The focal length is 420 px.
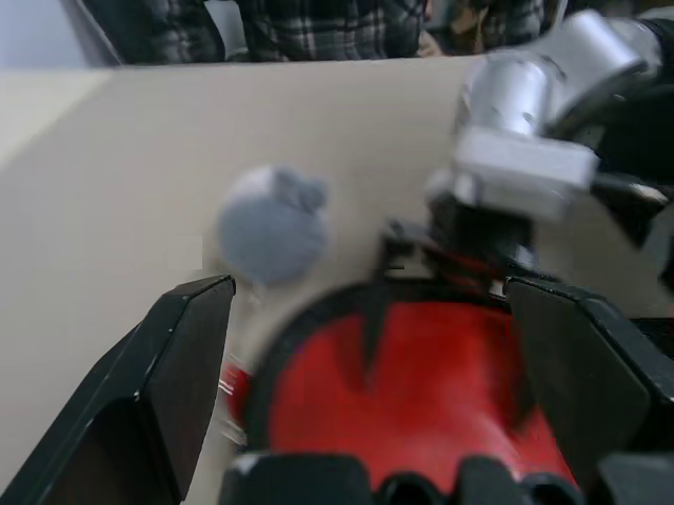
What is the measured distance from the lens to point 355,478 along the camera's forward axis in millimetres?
53

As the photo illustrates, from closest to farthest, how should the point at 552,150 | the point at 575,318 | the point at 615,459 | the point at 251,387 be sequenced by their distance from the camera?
the point at 615,459 < the point at 575,318 < the point at 552,150 < the point at 251,387

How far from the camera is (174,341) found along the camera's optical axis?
6.7 centimetres

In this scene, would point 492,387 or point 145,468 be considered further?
point 492,387

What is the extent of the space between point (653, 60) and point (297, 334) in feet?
0.834

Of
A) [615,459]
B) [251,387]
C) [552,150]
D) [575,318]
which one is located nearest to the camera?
[615,459]

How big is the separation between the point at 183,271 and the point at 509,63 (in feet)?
0.842

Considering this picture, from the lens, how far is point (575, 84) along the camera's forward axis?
9.47 inches

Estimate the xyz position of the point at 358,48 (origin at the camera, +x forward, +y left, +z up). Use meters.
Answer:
(0.840, -0.043, 0.419)

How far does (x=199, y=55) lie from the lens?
2.737 ft

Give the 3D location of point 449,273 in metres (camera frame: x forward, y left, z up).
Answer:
(0.246, -0.066, -0.011)

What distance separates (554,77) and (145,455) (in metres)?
0.277

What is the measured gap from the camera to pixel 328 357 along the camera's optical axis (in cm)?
23.2

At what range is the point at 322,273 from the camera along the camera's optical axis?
29.0 centimetres

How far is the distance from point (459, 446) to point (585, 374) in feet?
0.479

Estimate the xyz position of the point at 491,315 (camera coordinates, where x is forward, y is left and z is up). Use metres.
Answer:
(0.241, -0.089, -0.035)

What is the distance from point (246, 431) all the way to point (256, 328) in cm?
7.4

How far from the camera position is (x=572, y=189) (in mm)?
157

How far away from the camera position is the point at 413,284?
0.252 m

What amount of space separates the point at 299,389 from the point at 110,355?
165mm

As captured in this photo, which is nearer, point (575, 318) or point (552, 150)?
point (575, 318)

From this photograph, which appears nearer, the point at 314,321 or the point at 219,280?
the point at 219,280

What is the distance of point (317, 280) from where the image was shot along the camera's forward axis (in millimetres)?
287
